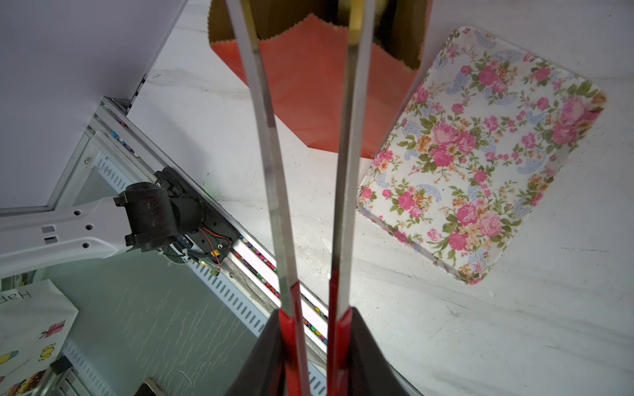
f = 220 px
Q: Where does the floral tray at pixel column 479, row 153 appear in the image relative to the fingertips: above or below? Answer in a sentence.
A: In the image, the floral tray at pixel column 479, row 153 is above the fingertips.
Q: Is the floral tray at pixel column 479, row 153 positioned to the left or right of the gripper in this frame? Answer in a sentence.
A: Horizontally, the floral tray is offset from the gripper to the right.
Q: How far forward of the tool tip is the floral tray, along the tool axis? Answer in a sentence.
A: The remaining forward travel before the fingers are even with the floral tray is 25.6 cm.
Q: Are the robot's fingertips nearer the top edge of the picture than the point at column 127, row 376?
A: Yes.
